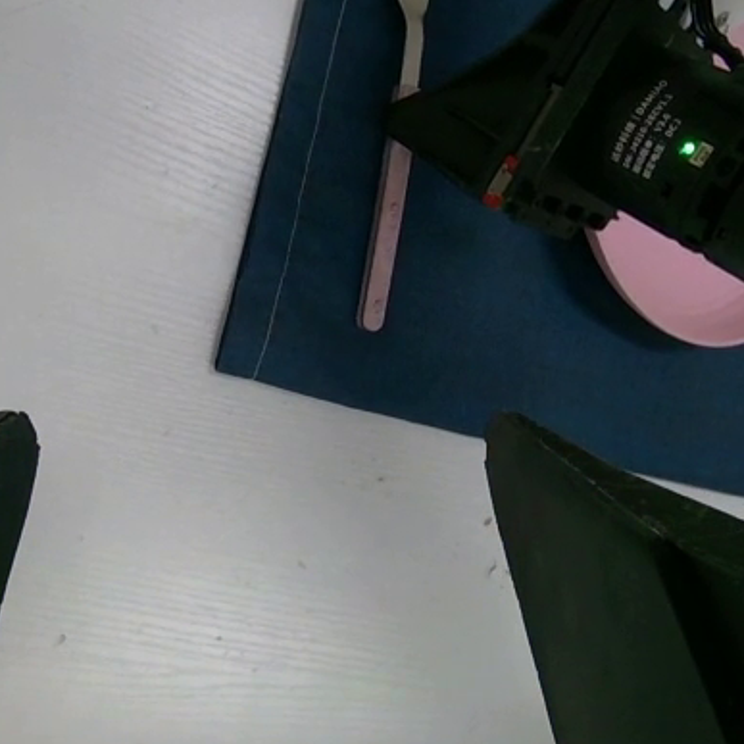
By how much should the gripper move forward to bring its tips level with the navy placemat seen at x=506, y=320? Answer in millimetres. Return JSON.
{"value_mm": 175}
teleop check: sideways distance from claw to the pink plate seen at x=677, y=291? Answer in millimetres. Return JSON. Count right as positive.
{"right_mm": 227}
Tell me which way, left or right, the TCP should go for the navy placemat. Return JSON.
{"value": "right"}
